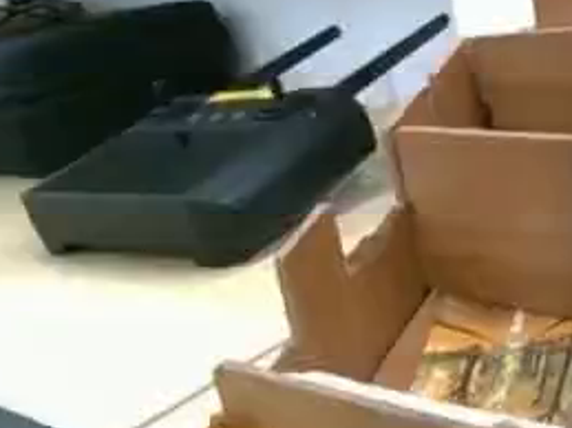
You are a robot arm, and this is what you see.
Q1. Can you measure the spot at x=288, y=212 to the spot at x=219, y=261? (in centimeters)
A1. 4.3 centimeters

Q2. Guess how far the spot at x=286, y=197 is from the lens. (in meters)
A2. 0.511 meters

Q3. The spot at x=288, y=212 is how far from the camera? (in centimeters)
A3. 51.2 centimeters

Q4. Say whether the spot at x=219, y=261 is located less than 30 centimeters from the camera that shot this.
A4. no

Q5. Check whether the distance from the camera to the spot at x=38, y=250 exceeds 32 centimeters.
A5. yes

